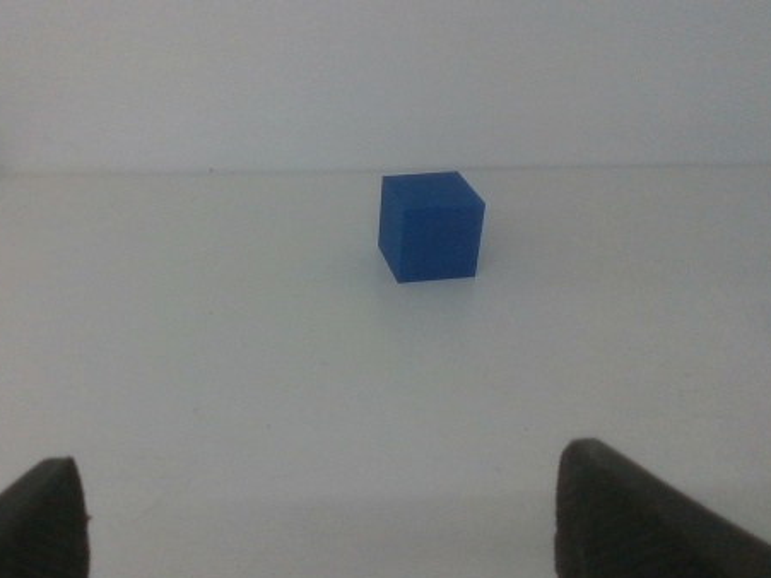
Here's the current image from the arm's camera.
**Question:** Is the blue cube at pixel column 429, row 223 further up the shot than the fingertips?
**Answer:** Yes.

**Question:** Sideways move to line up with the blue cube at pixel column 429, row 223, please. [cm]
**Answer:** The lateral move that lines the hand up with the blue cube at pixel column 429, row 223 is 7.2 centimetres to the right.

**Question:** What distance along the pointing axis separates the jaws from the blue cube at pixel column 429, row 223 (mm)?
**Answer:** The approach depth from the fingertips to the blue cube at pixel column 429, row 223 is about 348 millimetres.

